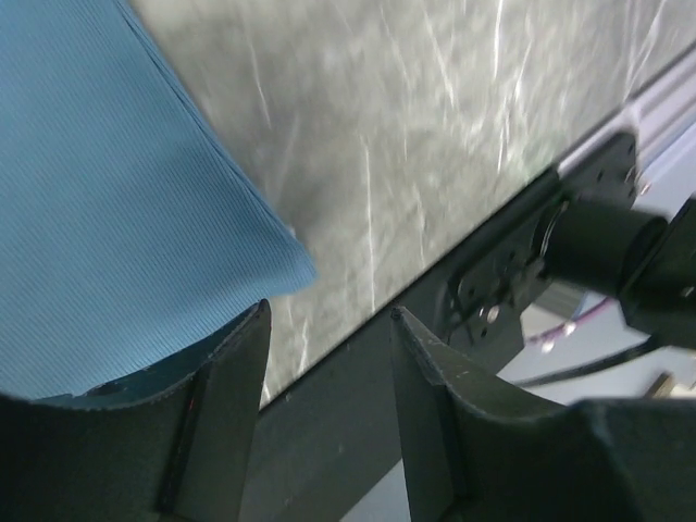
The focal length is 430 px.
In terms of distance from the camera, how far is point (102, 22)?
0.14 m

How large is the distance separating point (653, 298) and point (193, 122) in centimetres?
24.4

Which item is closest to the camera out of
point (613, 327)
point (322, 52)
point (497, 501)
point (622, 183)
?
point (497, 501)

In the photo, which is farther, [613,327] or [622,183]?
[613,327]

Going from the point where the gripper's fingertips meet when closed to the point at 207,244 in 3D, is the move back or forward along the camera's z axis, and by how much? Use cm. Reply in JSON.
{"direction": "forward", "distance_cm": 3.2}

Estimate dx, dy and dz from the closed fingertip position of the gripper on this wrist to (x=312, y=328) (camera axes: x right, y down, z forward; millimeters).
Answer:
(-12, 17, 77)

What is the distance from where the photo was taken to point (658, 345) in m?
0.23

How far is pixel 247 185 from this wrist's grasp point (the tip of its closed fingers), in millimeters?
71

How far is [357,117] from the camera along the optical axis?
201 mm

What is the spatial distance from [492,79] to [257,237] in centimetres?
16.0

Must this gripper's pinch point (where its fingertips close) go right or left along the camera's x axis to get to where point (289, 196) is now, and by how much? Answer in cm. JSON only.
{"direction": "left", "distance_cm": 2.0}

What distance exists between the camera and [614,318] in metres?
0.42

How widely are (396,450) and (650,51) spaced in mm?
347

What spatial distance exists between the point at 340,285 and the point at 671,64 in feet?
1.09

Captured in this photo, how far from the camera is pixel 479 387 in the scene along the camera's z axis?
0.262 ft

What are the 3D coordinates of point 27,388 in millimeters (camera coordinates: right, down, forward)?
(-123, 48, 162)

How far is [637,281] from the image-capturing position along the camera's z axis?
236mm

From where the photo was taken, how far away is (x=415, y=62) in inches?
8.20

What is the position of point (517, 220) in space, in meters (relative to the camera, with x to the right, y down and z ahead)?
(0.114, -0.029, 0.283)

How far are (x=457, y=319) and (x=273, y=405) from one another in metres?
0.13

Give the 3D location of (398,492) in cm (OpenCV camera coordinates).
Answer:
(3.9, 17.1, 31.6)

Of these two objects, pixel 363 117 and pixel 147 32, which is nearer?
pixel 147 32

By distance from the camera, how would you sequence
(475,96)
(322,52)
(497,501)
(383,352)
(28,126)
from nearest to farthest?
(497,501) → (28,126) → (322,52) → (475,96) → (383,352)

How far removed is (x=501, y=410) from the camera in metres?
0.07

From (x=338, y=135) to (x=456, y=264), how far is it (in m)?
0.12

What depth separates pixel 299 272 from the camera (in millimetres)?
206

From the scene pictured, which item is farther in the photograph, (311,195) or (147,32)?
(311,195)
